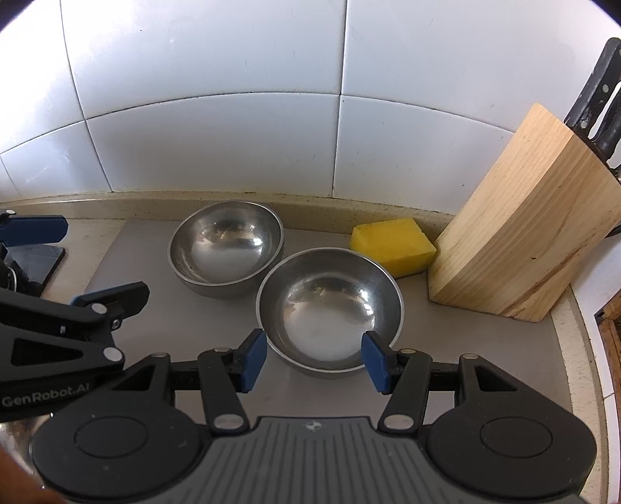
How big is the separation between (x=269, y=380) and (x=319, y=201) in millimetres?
198

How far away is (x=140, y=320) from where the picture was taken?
25.8 cm

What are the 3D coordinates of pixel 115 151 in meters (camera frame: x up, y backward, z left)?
(0.153, -0.287, 0.252)

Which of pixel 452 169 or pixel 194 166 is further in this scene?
pixel 194 166

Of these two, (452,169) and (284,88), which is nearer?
(284,88)

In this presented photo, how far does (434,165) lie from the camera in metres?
0.270

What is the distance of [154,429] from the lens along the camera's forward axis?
0.048 meters

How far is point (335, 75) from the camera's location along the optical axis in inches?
8.40

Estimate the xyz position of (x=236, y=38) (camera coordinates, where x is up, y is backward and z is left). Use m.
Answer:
(0.205, -0.189, 0.065)

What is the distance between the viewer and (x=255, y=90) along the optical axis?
0.232m

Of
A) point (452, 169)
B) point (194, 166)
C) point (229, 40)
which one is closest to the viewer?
point (229, 40)

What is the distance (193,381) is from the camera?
84mm

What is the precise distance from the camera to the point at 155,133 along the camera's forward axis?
269 mm

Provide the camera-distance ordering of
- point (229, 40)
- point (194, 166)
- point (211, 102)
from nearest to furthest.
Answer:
1. point (229, 40)
2. point (211, 102)
3. point (194, 166)

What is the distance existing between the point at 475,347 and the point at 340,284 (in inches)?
6.00

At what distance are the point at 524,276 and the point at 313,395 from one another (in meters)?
0.220

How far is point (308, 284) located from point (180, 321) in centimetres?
13.3

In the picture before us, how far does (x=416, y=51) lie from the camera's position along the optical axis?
0.601 feet

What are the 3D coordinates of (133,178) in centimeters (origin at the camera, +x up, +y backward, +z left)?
(12.2, -32.2, 23.8)

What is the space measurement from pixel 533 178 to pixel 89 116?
1.520ft

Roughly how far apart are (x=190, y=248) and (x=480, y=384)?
27.5cm

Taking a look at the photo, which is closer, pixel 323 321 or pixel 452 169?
pixel 323 321

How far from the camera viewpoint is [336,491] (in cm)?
3.8
